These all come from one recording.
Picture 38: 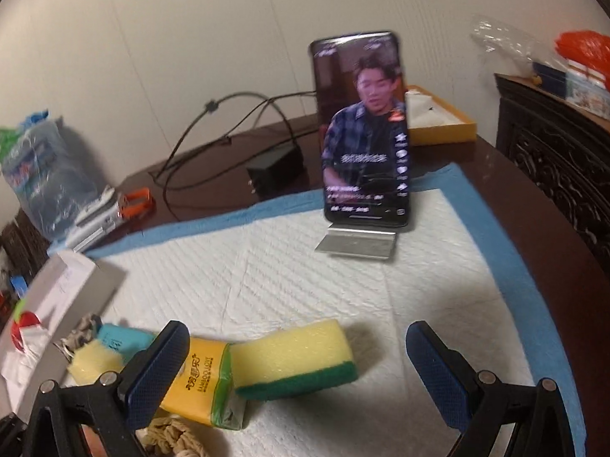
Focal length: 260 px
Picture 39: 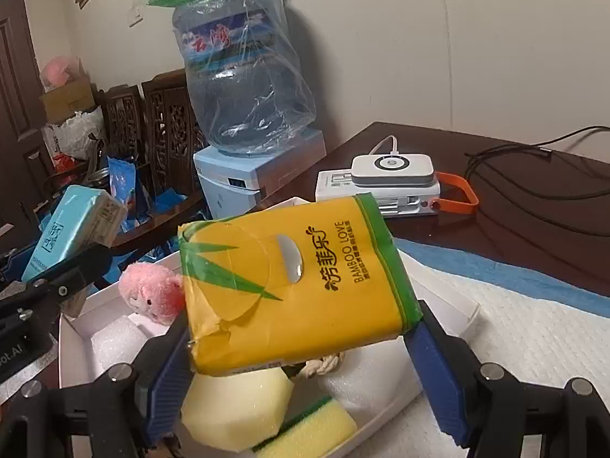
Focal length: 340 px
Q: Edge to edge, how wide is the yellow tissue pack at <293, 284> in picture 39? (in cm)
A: 7.1 centimeters.
